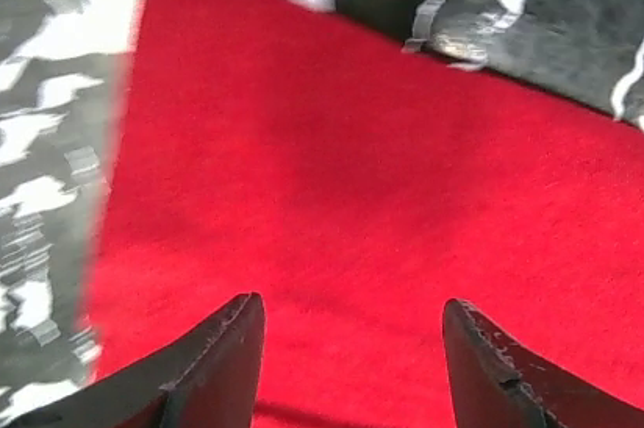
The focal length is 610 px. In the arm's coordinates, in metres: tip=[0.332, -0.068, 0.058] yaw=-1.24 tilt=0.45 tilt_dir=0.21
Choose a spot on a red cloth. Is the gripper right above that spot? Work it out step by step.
Red cloth: at (318, 169)
Going straight down, the gripper lands at: (346, 250)
Offset right in the image ≈ -0.008 m
Offset up in the image ≈ 0.025 m
Image right, in the arm's axes = (cos(yaw), sin(yaw)) = (cos(-1.24), sin(-1.24)) = (0.325, -0.946)
Image up, in the arm's axes = (-sin(yaw), cos(yaw)) = (0.946, 0.325)
Move = offset right × image right + offset up × image up = -0.008 × (0.325, -0.946) + 0.025 × (0.946, 0.325) = (0.021, 0.016) m
Goal = tip + move = (0.332, -0.068) + (0.021, 0.016) = (0.353, -0.052) m
Length of the move = √(0.021² + 0.016²) = 0.026 m
Lined up (within 0.02 m)? 0.026 ≥ 0.02, so no
